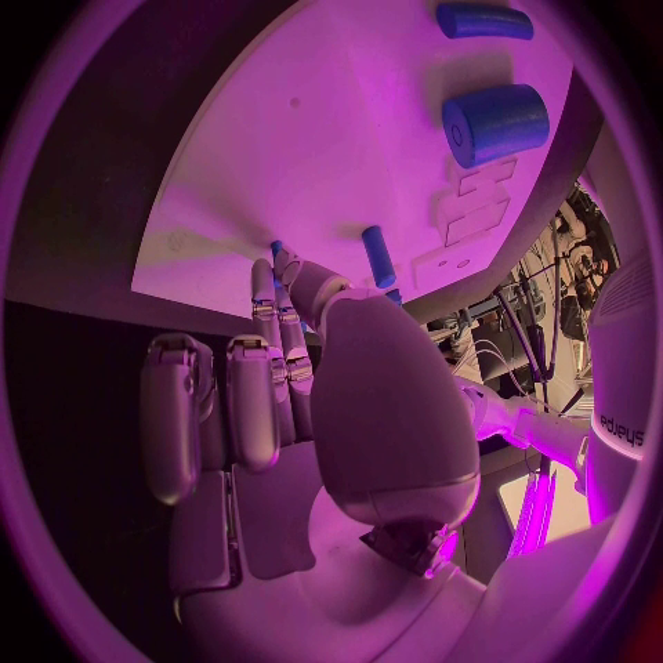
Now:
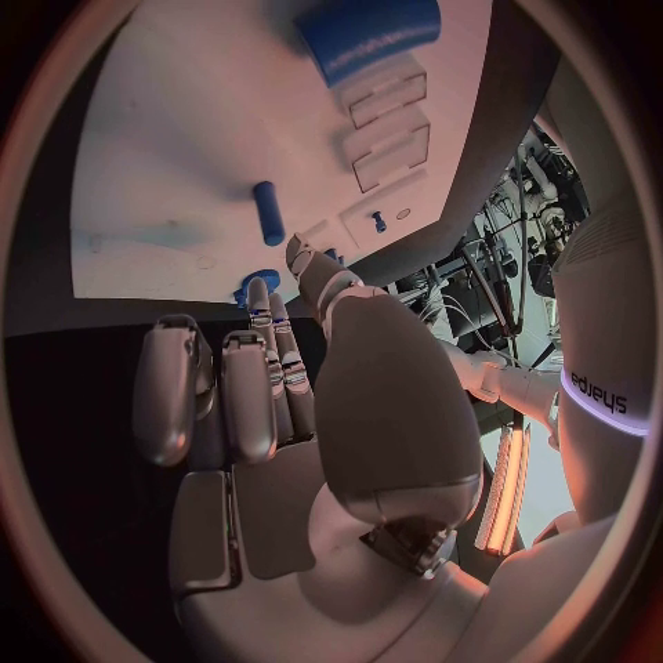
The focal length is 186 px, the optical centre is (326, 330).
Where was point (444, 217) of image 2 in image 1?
[491, 265]
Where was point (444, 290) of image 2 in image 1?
[475, 331]
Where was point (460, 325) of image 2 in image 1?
[492, 366]
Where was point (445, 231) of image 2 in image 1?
[489, 277]
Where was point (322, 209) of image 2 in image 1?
[403, 254]
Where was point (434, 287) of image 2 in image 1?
[465, 328]
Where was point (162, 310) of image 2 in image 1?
[219, 321]
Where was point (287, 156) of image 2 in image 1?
[395, 205]
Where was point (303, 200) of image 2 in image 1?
[391, 245]
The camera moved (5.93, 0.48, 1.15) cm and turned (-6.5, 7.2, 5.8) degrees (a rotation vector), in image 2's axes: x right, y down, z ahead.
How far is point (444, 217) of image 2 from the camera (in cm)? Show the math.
Match in image 1: (491, 265)
Lens distortion: too large to triangulate
Depth: about 30.0 cm
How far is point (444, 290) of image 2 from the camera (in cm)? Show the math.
Match in image 1: (475, 331)
Lens distortion: too large to triangulate
Depth: about 126.7 cm
